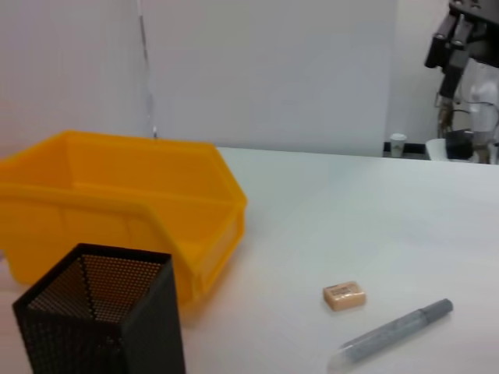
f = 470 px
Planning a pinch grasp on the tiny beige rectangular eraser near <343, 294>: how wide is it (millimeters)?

Roughly 23mm.

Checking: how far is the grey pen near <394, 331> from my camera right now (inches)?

Approximately 15.3in.

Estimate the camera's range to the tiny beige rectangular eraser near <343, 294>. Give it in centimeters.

The depth is 43.0cm.

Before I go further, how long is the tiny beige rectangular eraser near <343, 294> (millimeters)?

36mm end to end.

